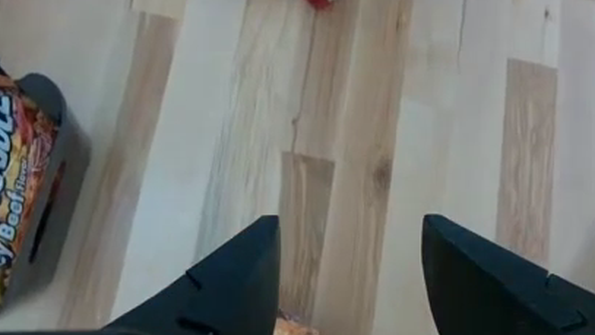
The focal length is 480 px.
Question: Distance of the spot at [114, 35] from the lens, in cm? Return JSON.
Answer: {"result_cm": 34.9}

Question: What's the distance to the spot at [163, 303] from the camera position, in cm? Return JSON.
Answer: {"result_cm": 6.6}

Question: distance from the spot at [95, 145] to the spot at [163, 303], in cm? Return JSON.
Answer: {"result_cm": 29.5}

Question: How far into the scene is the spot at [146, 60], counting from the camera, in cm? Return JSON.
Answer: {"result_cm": 34.8}

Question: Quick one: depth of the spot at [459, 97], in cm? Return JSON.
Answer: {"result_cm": 37.8}

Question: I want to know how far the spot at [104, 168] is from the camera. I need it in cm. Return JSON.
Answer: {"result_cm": 33.0}

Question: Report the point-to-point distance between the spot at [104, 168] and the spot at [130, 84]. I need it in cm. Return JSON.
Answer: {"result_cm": 6.4}

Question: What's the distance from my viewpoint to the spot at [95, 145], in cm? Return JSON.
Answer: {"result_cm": 33.2}

